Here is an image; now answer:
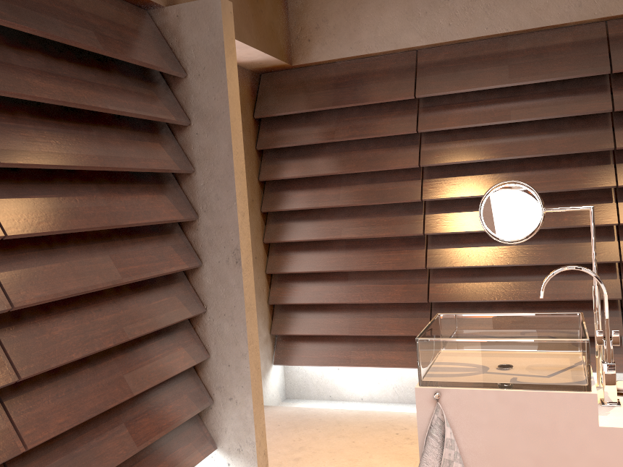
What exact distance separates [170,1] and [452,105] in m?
1.65

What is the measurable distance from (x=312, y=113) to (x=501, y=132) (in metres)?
1.10

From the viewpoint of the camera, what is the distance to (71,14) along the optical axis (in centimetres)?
203

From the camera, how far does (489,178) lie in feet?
11.4

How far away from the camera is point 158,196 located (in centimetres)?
241

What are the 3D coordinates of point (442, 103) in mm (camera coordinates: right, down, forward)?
(725, -719, 3553)

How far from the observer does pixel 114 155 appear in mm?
2138

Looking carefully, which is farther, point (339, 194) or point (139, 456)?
point (339, 194)

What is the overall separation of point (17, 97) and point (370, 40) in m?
2.35

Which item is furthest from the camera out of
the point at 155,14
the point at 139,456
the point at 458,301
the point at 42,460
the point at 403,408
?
the point at 403,408

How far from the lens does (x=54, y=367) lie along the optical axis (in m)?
1.81

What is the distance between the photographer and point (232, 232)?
2.54m

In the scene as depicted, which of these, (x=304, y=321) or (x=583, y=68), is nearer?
(x=583, y=68)

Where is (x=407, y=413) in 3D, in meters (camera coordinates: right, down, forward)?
(0.52, 0.97, 3.47)

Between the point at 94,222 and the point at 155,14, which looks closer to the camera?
the point at 94,222

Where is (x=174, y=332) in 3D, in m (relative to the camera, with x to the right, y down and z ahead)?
(-0.54, 0.39, 2.50)

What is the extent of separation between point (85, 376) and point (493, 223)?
1.33 m

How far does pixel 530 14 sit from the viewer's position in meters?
3.36

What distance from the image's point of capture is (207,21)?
2515 mm

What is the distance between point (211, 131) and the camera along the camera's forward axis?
2542 millimetres

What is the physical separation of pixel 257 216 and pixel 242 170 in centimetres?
128

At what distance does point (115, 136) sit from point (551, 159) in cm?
227

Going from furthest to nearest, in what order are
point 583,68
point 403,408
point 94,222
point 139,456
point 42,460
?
point 403,408 → point 583,68 → point 139,456 → point 94,222 → point 42,460
